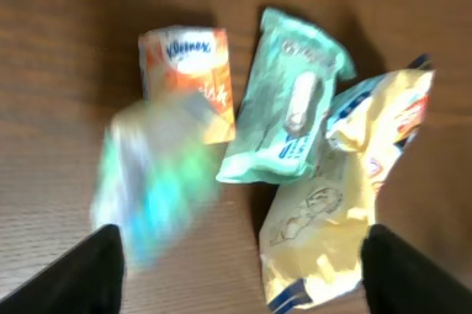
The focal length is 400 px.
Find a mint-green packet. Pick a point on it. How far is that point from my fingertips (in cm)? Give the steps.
Where the fingertips would meet: at (235, 248), depth ≈ 9.5 cm
Mint-green packet: at (303, 62), depth ≈ 27.4 cm
Forward = object depth − fingertip depth = 27.4 − 9.5 = 17.9 cm
Right of the fingertips ≈ 4.5 cm
Down from the fingertips ≈ -6.4 cm
Total distance = √(forward² + right² + down²) = √(17.9² + 4.5² + (-6.4)²) = 19.5 cm
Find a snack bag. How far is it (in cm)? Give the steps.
Location: (183, 51)
Edge pixels: (144, 89), (229, 81)
Size in pixels = √((229 − 144)² + (89 − 81)²) = 85 px
Actual size ≈ 5.2 cm
Depth = focal length × actual size / size in pixels = 400 × 5.2 / 85 = 24.5 cm
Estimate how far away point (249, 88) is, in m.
0.284
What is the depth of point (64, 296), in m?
0.065
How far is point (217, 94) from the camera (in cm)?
25.2
